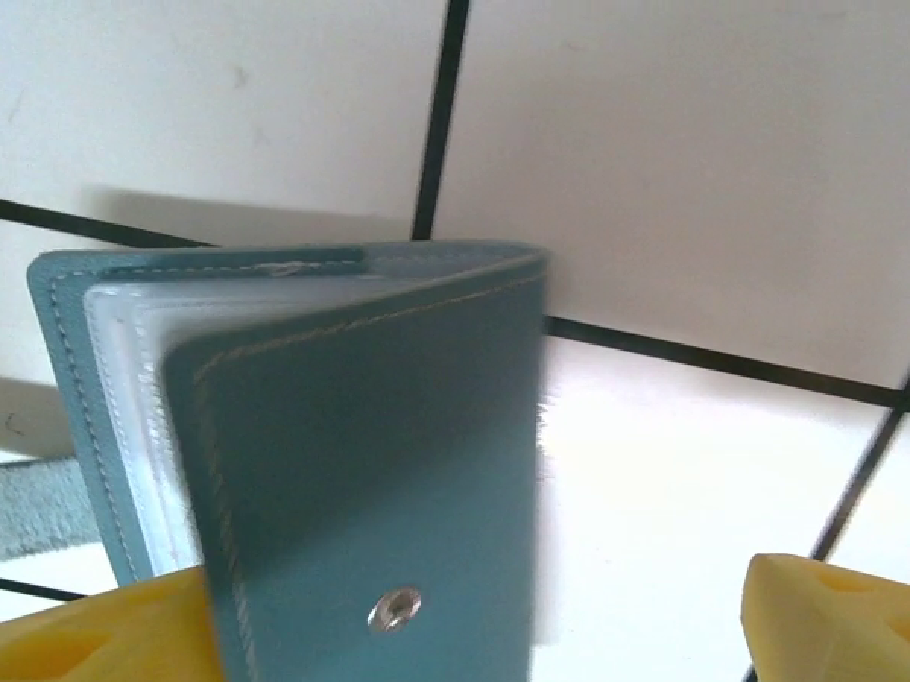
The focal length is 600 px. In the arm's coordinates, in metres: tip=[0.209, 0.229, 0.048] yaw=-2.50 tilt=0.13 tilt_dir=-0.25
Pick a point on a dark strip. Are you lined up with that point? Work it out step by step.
Dark strip: at (456, 23)
Spot straight below the gripper: (502, 508)
Gap right in the image ~ -0.007 m
Gap up in the image ~ 0.084 m
Image right, in the arm's axes = (cos(yaw), sin(yaw)) = (cos(-2.50), sin(-2.50)) = (-0.801, -0.598)
Image up, in the arm's axes = (-sin(yaw), cos(yaw)) = (0.598, -0.801)
Move = gap right * image right + gap up * image up = -0.007 * (-0.801, -0.598) + 0.084 * (0.598, -0.801) = (0.056, -0.063) m
New position = tip + move = (0.209, 0.229) + (0.056, -0.063) = (0.265, 0.166) m
Distance to move = sqrt(0.056**2 + (-0.063)**2) = 0.084 m
Lined up (within 0.02 m)? 0.084 >= 0.02, so no
